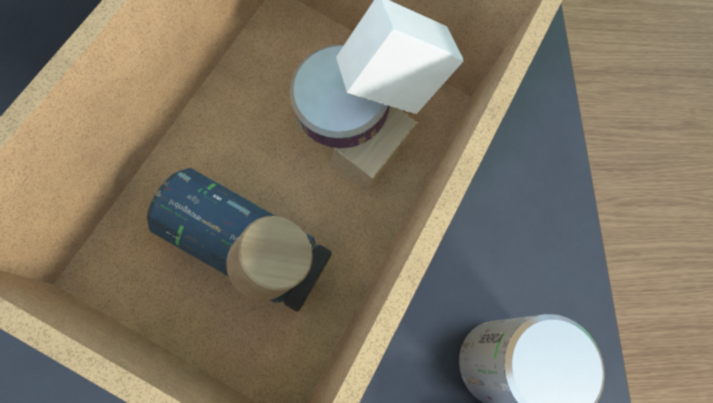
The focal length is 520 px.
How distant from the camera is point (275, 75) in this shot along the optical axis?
20.16 inches

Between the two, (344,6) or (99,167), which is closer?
(99,167)

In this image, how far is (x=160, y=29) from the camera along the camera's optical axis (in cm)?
38.2

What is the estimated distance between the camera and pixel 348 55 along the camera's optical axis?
38.9 cm

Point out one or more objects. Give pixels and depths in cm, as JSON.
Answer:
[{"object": "cylinder", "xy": [269, 258], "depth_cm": 35.3}, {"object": "block", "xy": [398, 57], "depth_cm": 36.6}, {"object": "can", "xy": [332, 103], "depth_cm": 42.6}]

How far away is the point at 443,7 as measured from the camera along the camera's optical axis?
0.44m

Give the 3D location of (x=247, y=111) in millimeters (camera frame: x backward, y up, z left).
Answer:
(-498, 87, 105)

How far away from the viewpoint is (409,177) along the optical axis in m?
0.50

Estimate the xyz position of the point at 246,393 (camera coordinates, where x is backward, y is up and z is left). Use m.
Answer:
(-0.430, -0.160, 0.091)

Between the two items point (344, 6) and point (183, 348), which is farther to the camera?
point (344, 6)

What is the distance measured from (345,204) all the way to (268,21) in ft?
0.68

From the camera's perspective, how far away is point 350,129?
421 mm

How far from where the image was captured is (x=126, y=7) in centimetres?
33.3

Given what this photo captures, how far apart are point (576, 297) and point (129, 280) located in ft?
1.34

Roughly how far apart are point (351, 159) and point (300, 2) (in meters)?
0.20

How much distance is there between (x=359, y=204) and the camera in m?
0.49

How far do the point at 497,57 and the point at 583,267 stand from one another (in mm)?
218

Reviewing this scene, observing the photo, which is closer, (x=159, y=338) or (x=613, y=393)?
(x=159, y=338)
